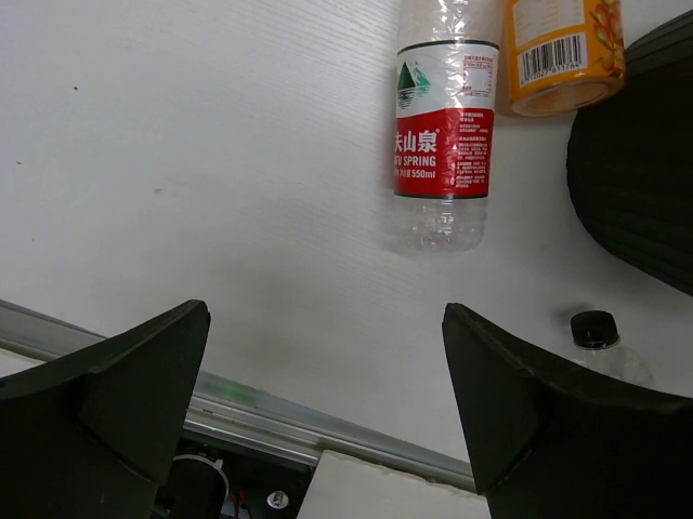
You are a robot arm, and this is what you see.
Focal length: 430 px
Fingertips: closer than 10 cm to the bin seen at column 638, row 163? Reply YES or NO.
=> NO
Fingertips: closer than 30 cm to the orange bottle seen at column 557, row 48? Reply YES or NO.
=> YES
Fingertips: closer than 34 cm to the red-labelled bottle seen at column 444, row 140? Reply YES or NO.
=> YES
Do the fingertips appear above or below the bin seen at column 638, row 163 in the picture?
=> below
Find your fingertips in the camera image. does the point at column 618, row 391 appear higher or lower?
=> lower
